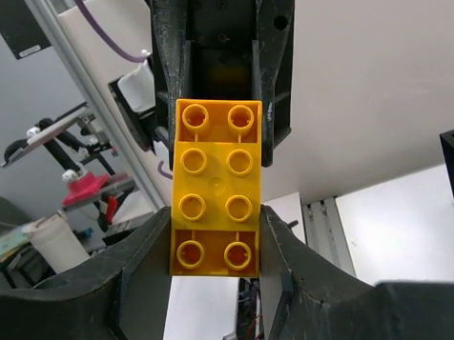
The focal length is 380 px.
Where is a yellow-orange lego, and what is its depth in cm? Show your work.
Pixel: (216, 158)
Edge pixels: (214, 274), (218, 100)
Span in pixels = √((218 - 214)² + (274 - 100)²) = 174 px
True span ≈ 6.2 cm
Distance from the camera = focal length · true span / span in pixels = 380 · 6.2 / 174 = 13.5 cm
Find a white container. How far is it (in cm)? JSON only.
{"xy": [53, 239], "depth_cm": 82.4}
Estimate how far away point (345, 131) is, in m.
0.77
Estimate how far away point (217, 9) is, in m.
0.21
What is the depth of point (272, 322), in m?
0.09
